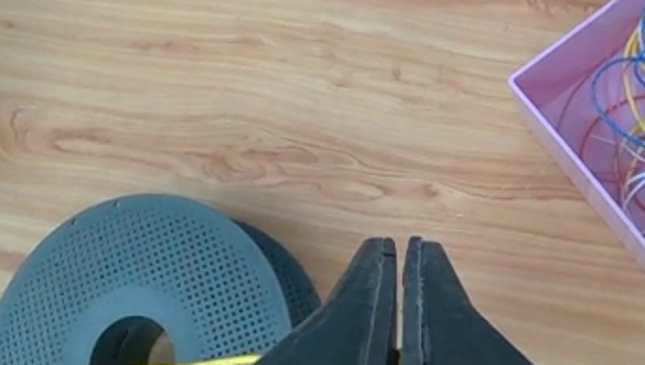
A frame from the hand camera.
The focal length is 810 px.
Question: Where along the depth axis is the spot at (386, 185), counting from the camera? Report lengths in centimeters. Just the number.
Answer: 52.0

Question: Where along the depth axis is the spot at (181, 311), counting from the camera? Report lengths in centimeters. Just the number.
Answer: 47.2

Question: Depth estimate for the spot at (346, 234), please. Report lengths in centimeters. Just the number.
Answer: 52.1

